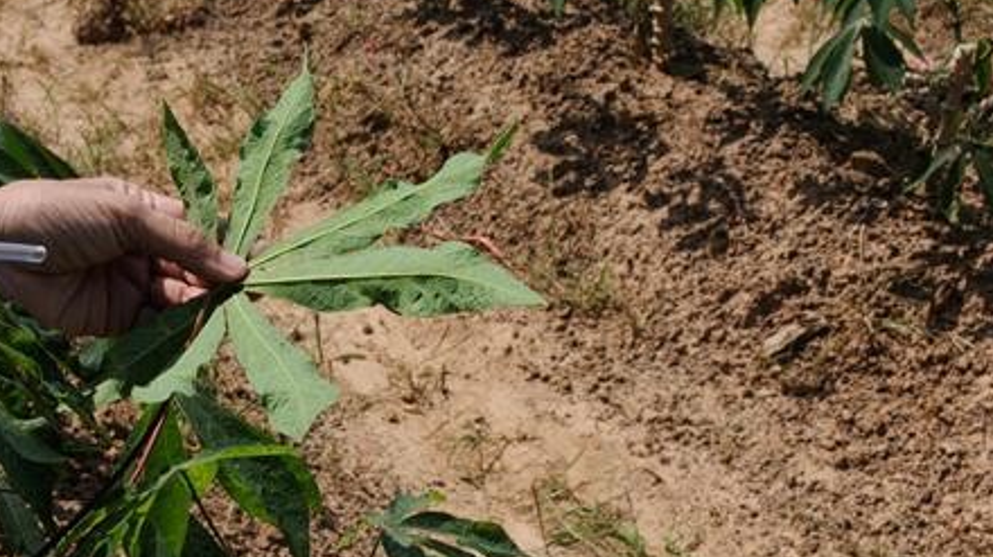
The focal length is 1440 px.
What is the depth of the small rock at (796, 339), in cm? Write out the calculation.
Edges: (763, 356), (823, 321)
Actual size: about 12.2 cm
Size in the image = sqrt((823 - 763)^2 + (356 - 321)^2) = 69 px
Distance = focal length * actual size / size in the image = 1440 * 12.2 / 69 = 254.6 cm
